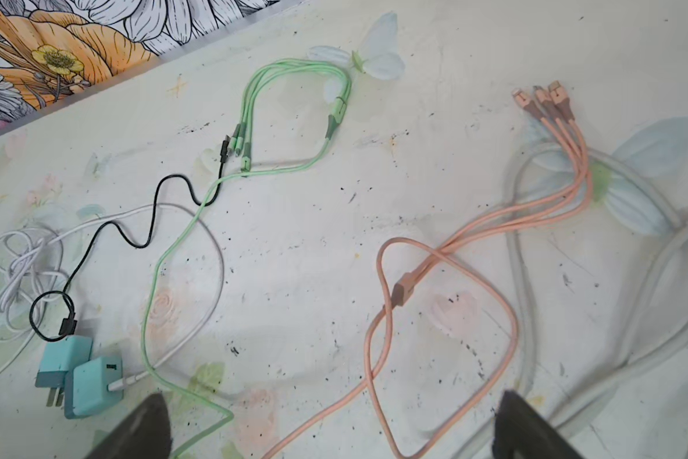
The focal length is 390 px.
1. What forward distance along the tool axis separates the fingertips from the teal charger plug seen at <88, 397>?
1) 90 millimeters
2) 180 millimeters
2)
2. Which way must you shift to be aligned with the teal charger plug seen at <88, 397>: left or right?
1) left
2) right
1)
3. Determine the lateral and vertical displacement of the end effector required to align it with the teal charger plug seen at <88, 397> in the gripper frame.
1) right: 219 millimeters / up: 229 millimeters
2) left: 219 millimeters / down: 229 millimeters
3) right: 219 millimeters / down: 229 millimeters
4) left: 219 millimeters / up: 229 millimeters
2)
